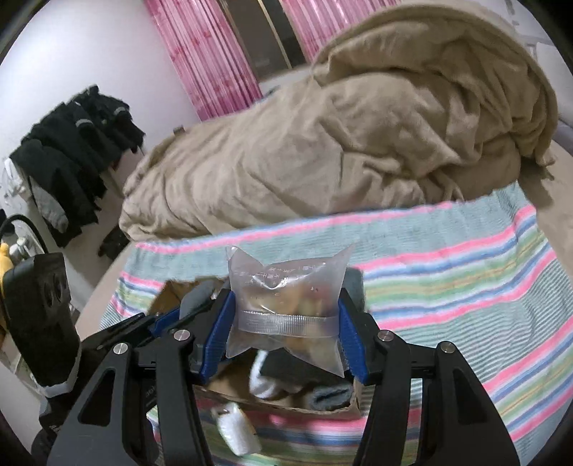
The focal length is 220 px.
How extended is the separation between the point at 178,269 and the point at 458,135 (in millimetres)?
534

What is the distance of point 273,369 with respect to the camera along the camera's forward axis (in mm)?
147

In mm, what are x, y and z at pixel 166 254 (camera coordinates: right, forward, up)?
(-249, 423, -42)

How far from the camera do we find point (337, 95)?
295mm

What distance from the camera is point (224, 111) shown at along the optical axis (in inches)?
95.19

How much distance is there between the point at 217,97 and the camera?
2296mm

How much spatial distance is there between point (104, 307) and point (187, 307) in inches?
20.07

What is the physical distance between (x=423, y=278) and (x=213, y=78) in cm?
293.1

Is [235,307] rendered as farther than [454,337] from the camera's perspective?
No

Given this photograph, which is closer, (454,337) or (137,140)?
(454,337)

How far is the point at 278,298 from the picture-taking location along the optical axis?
0.349 feet

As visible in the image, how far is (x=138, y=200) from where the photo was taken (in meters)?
0.592

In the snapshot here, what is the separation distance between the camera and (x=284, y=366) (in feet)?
0.474

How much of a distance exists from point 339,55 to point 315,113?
0.488 feet

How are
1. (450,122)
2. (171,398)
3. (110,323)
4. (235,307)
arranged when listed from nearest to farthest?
(171,398) → (235,307) → (450,122) → (110,323)

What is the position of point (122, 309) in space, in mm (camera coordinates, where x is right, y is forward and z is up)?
(-354, 369, -163)

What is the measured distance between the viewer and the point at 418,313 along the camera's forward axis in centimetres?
18.9
